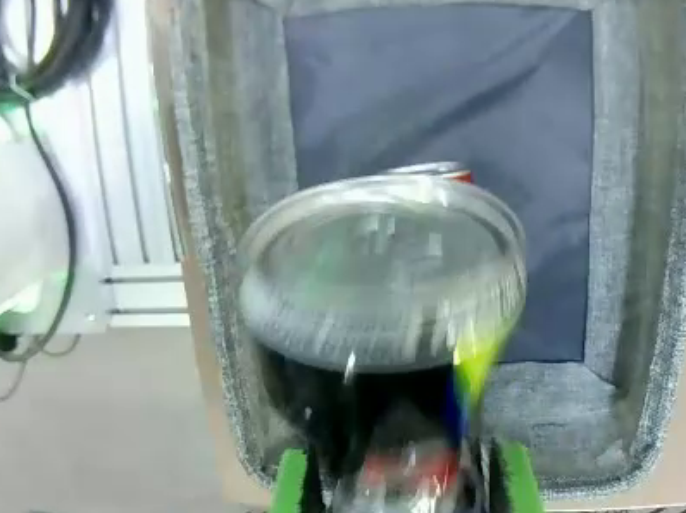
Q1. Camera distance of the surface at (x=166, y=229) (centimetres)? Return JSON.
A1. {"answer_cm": 51.5}

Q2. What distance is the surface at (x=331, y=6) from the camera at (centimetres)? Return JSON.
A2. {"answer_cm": 30.7}

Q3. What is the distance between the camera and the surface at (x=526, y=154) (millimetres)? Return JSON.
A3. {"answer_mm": 318}

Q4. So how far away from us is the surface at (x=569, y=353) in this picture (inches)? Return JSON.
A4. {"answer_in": 13.7}

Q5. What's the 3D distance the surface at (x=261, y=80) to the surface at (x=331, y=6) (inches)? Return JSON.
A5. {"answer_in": 2.1}

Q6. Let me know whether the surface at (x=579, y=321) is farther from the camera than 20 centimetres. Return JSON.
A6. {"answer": true}

